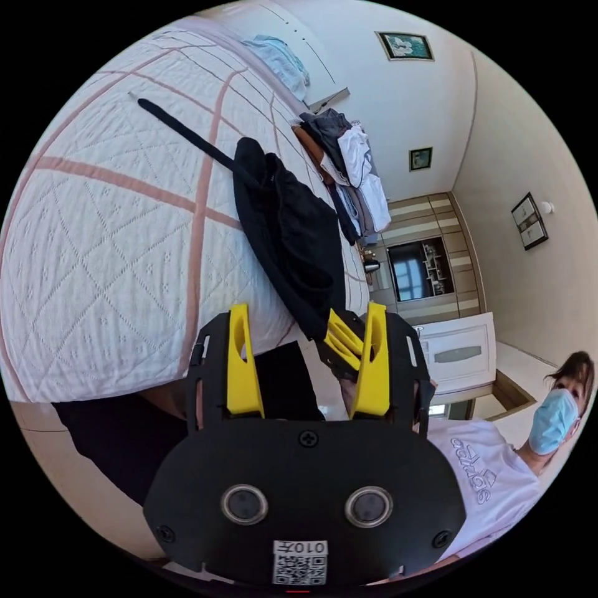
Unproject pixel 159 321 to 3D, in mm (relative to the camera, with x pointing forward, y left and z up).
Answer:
(130, 129, -15)

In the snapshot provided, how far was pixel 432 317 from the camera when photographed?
351.3 centimetres

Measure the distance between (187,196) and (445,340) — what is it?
9.545 ft

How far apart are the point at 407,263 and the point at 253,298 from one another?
15.089 feet

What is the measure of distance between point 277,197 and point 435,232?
4.75 metres

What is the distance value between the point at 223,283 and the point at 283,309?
0.448 ft

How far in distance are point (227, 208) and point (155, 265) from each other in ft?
0.41

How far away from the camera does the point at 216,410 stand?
0.195 feet

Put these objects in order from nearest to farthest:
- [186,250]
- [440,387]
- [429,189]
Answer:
[186,250] < [440,387] < [429,189]

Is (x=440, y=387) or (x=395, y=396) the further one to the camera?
(x=440, y=387)

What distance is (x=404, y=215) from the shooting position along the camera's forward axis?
3.59 m

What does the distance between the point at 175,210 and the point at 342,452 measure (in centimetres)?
21.7

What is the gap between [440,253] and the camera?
131.68 inches

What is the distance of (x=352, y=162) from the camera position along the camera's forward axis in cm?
63.1

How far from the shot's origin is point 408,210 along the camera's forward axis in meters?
3.52

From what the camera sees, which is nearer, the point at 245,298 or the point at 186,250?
the point at 186,250

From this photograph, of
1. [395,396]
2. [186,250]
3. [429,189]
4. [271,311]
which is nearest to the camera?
[395,396]

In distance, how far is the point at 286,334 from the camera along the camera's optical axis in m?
0.36

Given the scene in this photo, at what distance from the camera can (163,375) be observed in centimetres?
15.4

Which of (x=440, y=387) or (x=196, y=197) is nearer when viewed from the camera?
(x=196, y=197)

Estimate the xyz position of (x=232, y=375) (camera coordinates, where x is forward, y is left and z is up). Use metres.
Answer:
(0.073, 0.031, -0.032)

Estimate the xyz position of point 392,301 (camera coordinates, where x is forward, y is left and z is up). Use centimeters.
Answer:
(401.0, -228.8, 7.9)

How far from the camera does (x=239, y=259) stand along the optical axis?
0.700 feet
